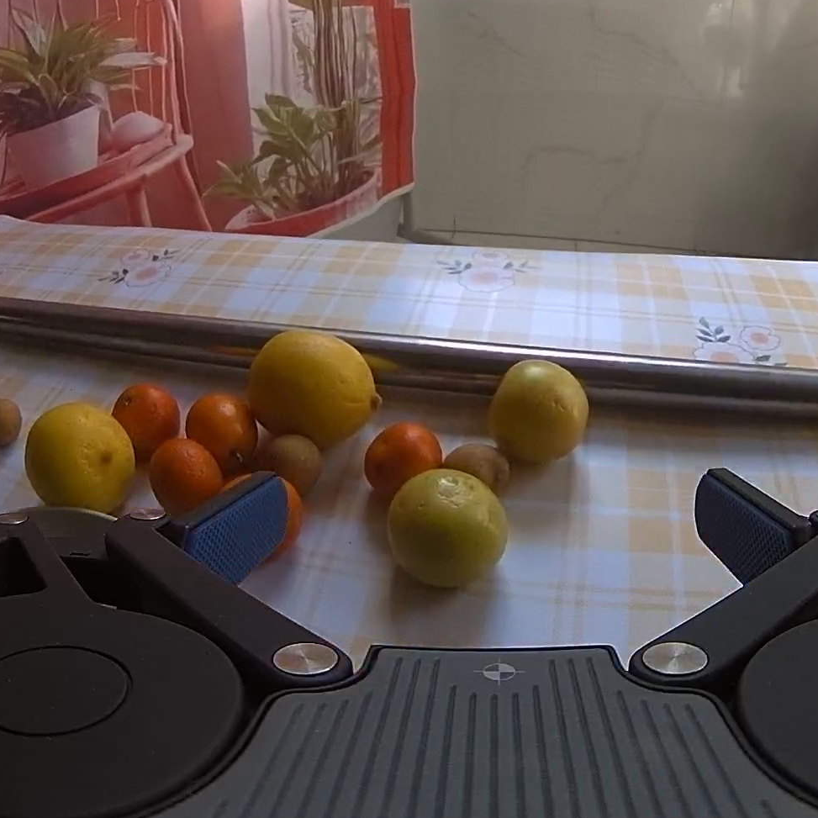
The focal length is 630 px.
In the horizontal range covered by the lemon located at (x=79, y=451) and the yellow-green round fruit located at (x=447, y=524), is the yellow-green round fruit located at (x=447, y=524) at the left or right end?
right
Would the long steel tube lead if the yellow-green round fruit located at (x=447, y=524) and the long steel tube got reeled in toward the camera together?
no
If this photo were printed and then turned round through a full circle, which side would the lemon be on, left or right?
left
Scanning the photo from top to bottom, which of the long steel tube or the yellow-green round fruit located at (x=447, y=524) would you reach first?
the long steel tube
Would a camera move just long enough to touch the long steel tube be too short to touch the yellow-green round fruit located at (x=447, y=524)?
no
